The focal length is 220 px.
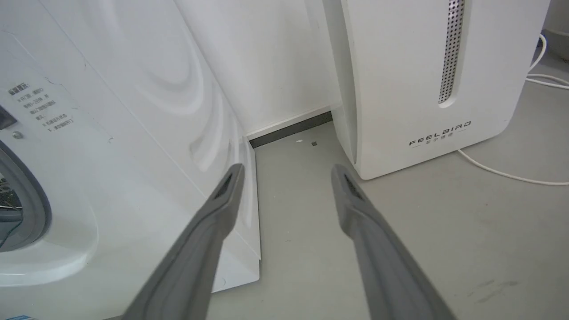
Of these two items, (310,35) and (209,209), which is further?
(310,35)

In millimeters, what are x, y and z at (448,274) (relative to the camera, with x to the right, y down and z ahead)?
(298, 211, 382)

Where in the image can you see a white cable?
[502,174]

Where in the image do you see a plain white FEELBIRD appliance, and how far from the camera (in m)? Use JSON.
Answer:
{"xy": [399, 79], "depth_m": 0.386}

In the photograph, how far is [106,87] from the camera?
0.758 feet

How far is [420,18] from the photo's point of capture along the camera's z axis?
0.32 metres

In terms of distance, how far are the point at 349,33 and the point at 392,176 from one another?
386 millimetres

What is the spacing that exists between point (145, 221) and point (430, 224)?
20.85 inches

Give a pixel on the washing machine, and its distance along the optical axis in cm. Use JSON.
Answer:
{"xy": [111, 134], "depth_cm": 21.8}

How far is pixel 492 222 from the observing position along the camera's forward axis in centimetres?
41.3

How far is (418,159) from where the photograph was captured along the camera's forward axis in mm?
545

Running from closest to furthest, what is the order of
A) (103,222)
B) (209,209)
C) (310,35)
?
1. (209,209)
2. (103,222)
3. (310,35)

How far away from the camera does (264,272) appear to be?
50.4 centimetres

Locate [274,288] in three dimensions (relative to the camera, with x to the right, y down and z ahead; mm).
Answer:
(-20, 285, 472)

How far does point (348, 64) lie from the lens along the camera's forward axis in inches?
15.77

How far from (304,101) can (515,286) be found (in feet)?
2.24

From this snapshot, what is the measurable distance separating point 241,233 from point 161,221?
7.25 inches

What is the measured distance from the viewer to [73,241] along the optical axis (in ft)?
1.11

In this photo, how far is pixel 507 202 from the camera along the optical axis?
0.43 metres

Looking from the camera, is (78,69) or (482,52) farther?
(482,52)
